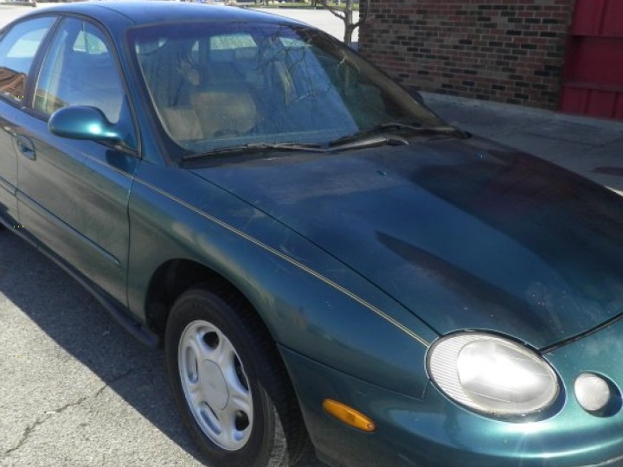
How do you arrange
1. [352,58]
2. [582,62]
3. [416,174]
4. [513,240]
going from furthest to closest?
[582,62], [352,58], [416,174], [513,240]

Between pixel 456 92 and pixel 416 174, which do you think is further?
pixel 456 92

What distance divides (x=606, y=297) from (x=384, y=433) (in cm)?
83

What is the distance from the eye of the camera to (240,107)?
2.92m

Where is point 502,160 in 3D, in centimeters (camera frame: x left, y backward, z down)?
(-86, -304, -33)

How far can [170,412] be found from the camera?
9.18 ft

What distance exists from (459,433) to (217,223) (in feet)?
3.45

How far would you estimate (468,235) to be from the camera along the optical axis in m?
2.22

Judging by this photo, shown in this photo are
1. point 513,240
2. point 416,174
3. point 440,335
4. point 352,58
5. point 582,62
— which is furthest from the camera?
point 582,62

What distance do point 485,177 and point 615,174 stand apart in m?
3.96

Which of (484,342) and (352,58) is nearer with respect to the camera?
(484,342)

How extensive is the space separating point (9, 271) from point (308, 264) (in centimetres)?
292

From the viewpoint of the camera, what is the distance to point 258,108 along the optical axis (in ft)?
9.66

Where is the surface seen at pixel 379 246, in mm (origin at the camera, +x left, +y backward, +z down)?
(-212, -2093, 43)

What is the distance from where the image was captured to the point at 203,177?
2472mm

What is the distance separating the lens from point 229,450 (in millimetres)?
2366

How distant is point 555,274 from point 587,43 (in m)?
6.92

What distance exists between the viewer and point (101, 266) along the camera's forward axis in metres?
2.93

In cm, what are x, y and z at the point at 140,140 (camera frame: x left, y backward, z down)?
(70, -268, -38)

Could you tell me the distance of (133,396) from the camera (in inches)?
114

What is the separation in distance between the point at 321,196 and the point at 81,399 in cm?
145

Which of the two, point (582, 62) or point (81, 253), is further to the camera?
point (582, 62)

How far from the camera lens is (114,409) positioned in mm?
2805
